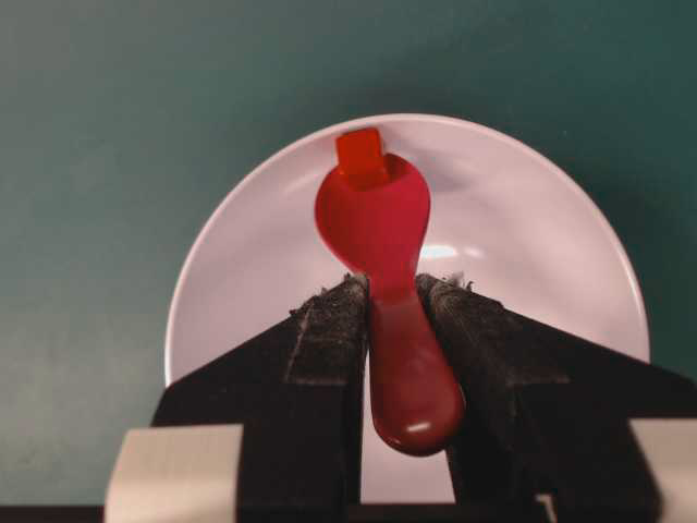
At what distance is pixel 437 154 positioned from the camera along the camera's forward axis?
0.847 ft

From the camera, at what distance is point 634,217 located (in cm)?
28.2

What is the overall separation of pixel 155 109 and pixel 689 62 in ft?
0.801

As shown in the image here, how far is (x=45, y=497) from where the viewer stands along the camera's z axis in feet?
1.051

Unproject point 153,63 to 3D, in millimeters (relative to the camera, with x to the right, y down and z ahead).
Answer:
(-97, -106, 359)

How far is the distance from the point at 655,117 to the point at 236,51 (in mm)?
194

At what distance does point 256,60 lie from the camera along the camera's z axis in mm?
344

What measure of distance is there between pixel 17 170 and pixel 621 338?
30.3 centimetres

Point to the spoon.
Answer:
(375,223)

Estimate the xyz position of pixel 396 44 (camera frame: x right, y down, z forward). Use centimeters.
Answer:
(2.4, -10.5, 32.6)

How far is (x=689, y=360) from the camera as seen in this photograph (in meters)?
0.265

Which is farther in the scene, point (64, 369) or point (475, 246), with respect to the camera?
point (64, 369)

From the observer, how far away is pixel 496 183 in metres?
0.254

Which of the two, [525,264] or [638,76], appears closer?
[525,264]

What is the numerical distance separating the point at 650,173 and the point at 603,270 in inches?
3.21

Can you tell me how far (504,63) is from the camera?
0.311 m

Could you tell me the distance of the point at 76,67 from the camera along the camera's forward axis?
37.1 cm

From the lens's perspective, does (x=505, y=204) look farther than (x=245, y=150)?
No
